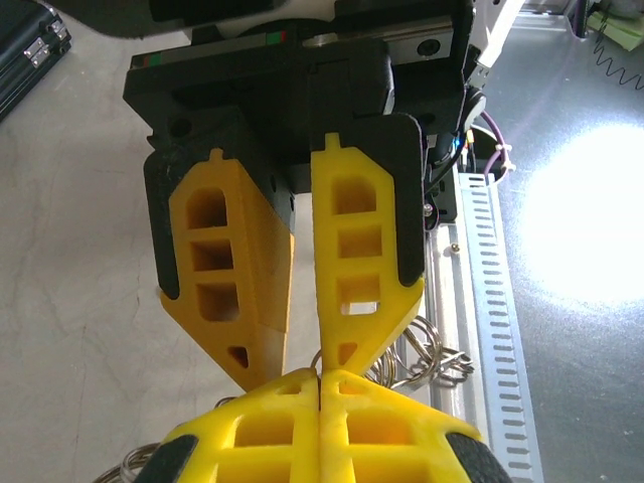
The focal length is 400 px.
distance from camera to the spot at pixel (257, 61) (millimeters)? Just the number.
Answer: 102
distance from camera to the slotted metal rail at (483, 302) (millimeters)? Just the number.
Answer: 396
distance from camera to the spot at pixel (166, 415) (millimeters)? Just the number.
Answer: 343
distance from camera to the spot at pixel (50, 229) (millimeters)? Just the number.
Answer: 425
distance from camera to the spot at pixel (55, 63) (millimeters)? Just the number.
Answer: 545
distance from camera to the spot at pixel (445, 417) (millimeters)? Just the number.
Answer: 69
